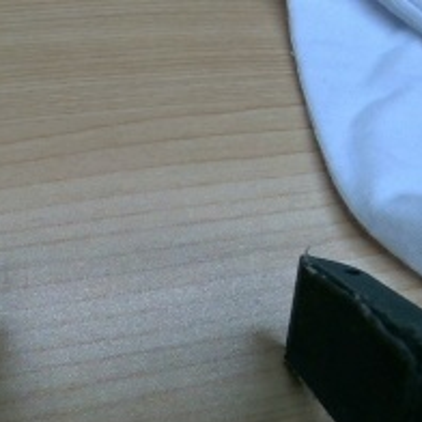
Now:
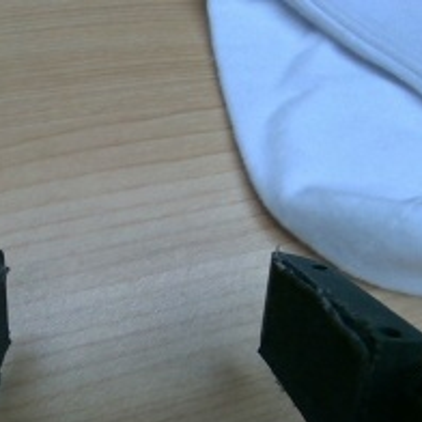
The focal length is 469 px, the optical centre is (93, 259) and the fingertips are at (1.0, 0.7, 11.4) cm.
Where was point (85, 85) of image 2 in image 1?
[153, 74]
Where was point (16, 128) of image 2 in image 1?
[79, 114]
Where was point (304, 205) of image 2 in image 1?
[399, 214]
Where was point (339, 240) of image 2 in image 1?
out of view
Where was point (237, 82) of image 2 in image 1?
[319, 79]
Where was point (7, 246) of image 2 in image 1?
[64, 238]
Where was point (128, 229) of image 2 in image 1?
[198, 227]
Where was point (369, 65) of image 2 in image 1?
out of view
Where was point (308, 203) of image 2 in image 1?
[404, 212]
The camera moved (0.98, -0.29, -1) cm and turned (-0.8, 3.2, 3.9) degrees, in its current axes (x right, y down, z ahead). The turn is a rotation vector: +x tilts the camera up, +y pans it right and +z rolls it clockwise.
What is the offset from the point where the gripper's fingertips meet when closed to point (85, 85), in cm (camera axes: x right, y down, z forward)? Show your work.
In image 1: (153, 74)
Lens distortion: small
Corrected for the turn = (153, 74) rotated by (0.8, -3.2, -3.9) degrees = (114, 65)
Disparity in x = 114 - 85 = 29 px
Pixels from centre = 114 - 93 = 21 px
Depth = (focal length * move right - pixels from centre * move ahead) / disparity = (469 * 0.98 - 21 * (-1)) / 29 = (459.62 - (-21)) / 29 = 480.62 / 29 = 16.6 cm
Right of the camera = (x - centre x) * depth / focal length = (85 - 93) * 16.6 / 469 = -0.3 cm
Down from the camera = (y - centre y) * depth / focal length = (85 - 259) * 16.6 / 469 = -6.2 cm
From the fingertips = (right, down, depth) - fingertips = (-0.3, -6.2, 16.6) - (1.0, 0.7, 11.4) = (-1.3, -6.9, 5.2) cm
Between the fingers? no
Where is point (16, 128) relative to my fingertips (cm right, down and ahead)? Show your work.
In image 1: (79, 114)
Lens distortion: small
Corrected for the turn = (79, 114) rotated by (0.8, -3.2, -3.9) degrees = (42, 108)
Disparity in x = 42 - 16 = 26 px
Pixels from centre = 42 - 93 = -51 px
Depth = (focal length * move right - pixels from centre * move ahead) / disparity = (469 * 0.98 - (-51) * (-1)) / 26 = (459.62 - 51) / 26 = 408.62 / 26 = 15.7 cm
Right of the camera = (x - centre x) * depth / focal length = (16 - 93) * 15.7 / 469 = -2.6 cm
Down from the camera = (y - centre y) * depth / focal length = (128 - 259) * 15.7 / 469 = -4.4 cm
From the fingertips = (right, down, depth) - fingertips = (-2.6, -4.4, 15.7) - (1.0, 0.7, 11.4) = (-3.6, -5.1, 4.3) cm
Between the fingers? no
